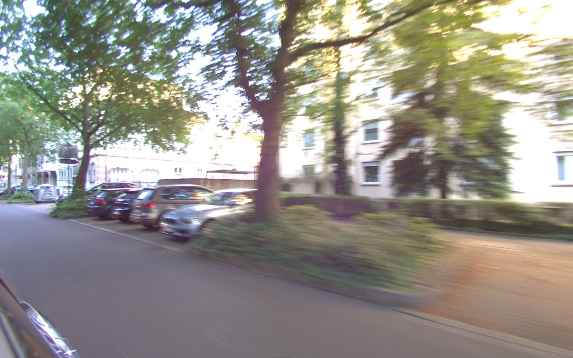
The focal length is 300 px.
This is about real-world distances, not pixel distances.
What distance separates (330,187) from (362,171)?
3.33 m

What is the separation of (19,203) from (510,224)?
111 feet

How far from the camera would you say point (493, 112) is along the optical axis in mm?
9179

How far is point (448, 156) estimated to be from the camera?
1108 cm

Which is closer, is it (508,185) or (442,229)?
(442,229)

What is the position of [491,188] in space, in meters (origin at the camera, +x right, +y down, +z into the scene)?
(7.92, 0.37, 11.25)

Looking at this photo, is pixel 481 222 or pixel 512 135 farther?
pixel 512 135

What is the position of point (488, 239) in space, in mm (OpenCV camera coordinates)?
(5573, 1597, 8017)

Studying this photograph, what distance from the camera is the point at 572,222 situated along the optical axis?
7773 millimetres

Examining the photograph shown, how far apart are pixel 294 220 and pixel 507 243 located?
548cm

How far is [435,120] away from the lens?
10789 mm

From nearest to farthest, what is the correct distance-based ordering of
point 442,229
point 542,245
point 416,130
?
point 442,229 < point 542,245 < point 416,130

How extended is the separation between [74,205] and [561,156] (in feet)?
78.0

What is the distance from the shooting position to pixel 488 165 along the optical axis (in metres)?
12.2

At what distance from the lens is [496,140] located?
36.0 ft

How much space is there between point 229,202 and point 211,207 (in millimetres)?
1936

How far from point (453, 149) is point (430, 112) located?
72.0 inches

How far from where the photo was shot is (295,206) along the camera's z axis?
7.63m

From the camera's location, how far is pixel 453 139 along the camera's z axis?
1166 cm

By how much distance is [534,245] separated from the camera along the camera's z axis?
7031 millimetres

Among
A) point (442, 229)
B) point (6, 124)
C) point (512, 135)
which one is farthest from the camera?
point (6, 124)

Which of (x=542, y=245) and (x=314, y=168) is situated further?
(x=314, y=168)

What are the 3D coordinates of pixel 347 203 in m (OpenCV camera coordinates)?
(2.68, 1.01, 12.21)
